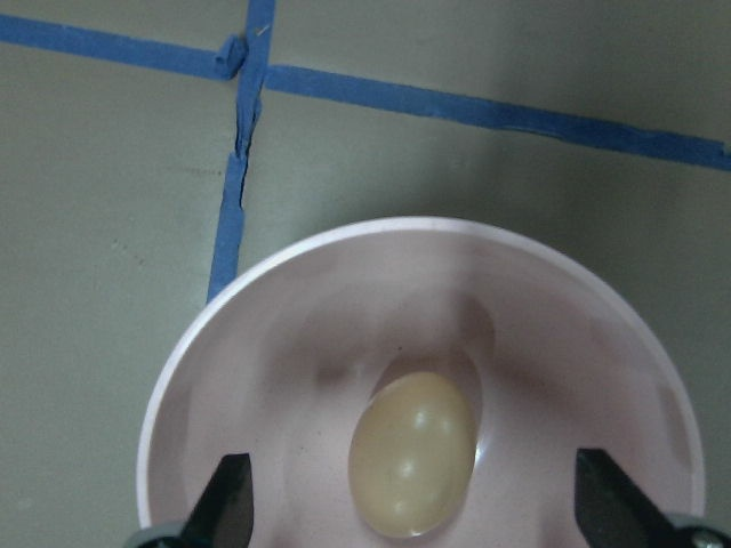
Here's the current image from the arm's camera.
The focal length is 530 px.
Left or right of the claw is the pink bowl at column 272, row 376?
Left
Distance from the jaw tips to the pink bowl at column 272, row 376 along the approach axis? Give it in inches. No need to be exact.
Roughly 1 inch
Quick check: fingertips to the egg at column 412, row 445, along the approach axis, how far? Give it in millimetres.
Roughly 12 millimetres
